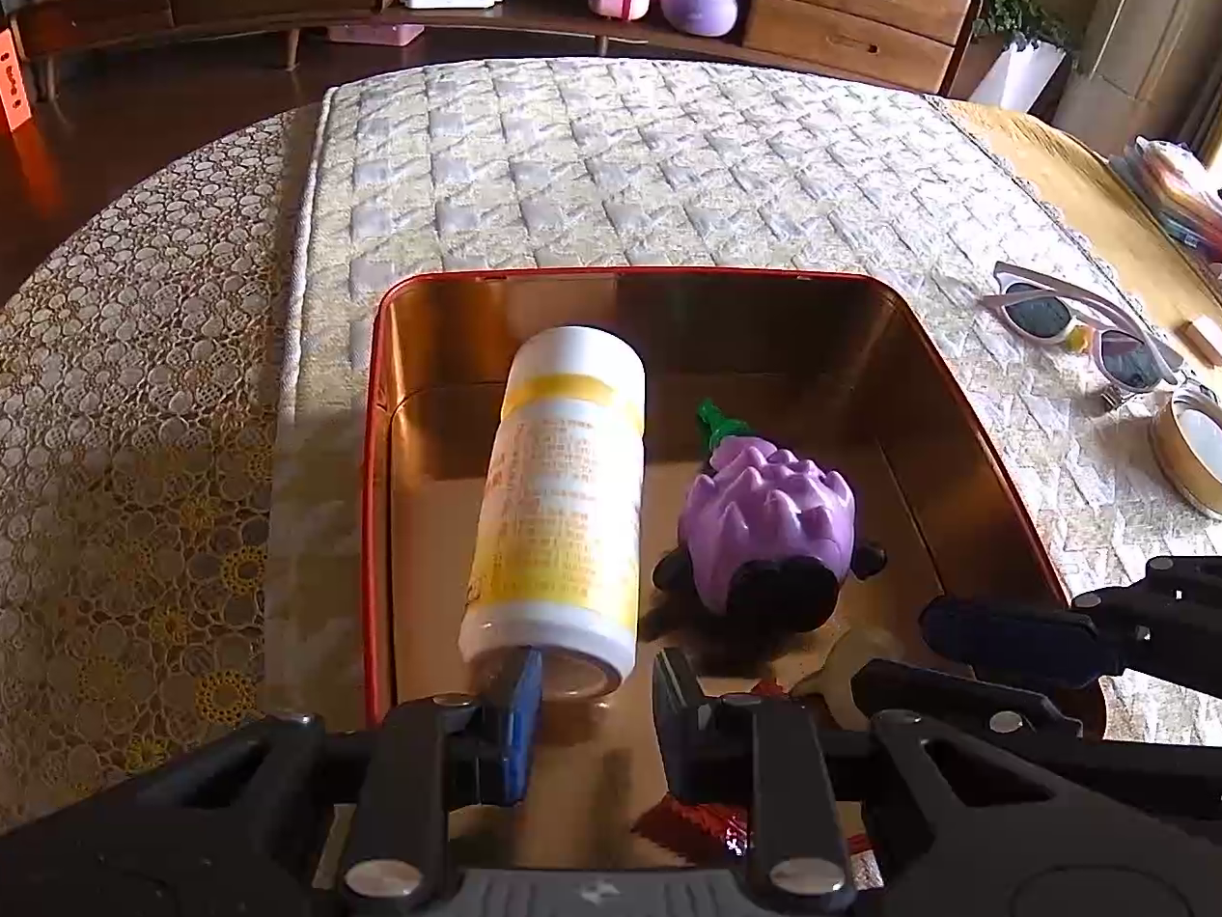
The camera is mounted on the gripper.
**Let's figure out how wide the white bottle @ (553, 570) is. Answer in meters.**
Around 0.042 m.

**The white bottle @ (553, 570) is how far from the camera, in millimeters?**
Around 170 mm.

